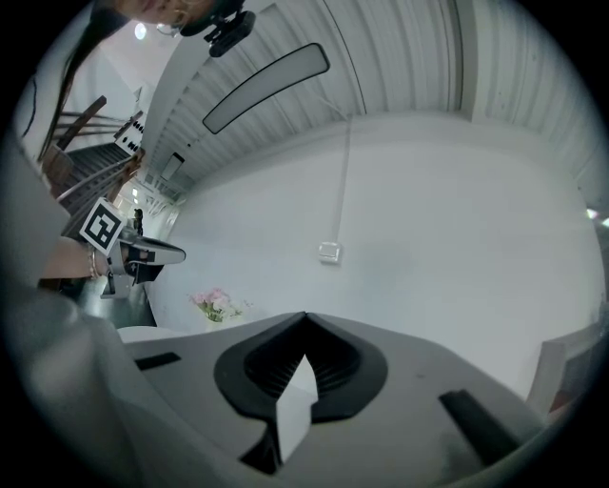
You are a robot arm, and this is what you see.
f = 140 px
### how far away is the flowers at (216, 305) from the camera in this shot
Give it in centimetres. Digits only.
44.7

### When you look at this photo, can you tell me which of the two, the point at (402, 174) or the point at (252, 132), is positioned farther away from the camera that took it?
point at (252, 132)

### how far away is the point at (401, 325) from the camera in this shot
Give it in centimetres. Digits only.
40.2

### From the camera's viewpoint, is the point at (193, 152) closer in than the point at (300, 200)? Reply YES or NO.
NO

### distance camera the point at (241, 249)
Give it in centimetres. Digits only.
90.2

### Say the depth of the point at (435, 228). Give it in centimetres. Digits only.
46.9

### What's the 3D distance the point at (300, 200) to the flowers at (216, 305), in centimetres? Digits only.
68.3

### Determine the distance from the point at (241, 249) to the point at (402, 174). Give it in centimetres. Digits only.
104.6

